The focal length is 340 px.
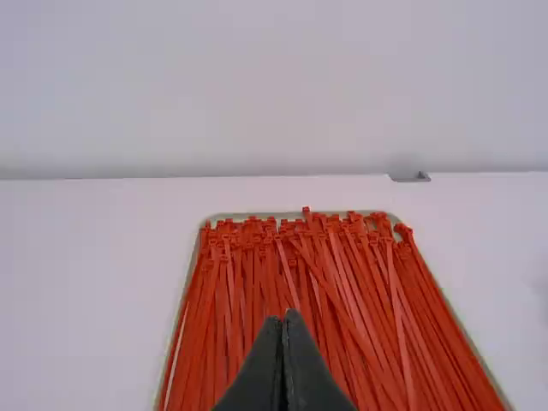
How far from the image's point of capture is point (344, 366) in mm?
266

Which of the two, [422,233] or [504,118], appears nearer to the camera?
[422,233]

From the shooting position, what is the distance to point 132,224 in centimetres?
44.0

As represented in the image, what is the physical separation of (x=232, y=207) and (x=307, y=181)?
5.59 inches

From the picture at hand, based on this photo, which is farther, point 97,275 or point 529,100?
point 529,100

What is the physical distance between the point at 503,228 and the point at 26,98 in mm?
711

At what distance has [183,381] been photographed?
10.11 inches

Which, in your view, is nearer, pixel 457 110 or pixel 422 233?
pixel 422 233

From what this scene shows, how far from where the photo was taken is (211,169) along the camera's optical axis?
57.9 cm

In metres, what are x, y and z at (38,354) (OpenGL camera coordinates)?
(-0.206, -0.124, -0.281)

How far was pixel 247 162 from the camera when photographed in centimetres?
57.6

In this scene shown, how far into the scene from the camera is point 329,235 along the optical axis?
0.40 metres

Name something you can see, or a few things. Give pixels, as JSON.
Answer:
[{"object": "cable ties", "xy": [342, 300]}]

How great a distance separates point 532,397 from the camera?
260 millimetres

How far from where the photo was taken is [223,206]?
480 mm

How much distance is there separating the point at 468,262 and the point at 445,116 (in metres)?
0.28

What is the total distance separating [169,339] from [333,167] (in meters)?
0.40

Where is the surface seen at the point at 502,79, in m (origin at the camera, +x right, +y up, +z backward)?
(0.351, 0.206, -0.526)
